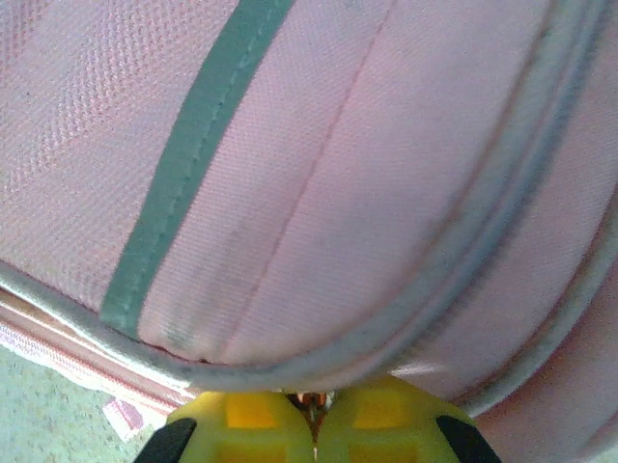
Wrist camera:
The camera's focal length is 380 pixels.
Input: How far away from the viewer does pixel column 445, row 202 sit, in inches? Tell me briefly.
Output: Pixel column 445, row 202 sits 2.6 in from the camera.
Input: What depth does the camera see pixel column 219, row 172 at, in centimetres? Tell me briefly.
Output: The z-distance from the camera to pixel column 219, row 172 is 6.6 cm.
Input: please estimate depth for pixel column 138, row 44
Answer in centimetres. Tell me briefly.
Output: From the viewpoint of this photo, pixel column 138, row 44 is 6.8 cm away.
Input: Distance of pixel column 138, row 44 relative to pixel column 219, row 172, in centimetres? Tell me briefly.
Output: Between pixel column 219, row 172 and pixel column 138, row 44, the distance is 2.9 cm.
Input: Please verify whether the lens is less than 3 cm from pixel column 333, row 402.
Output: no
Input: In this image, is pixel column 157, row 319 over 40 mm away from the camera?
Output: yes
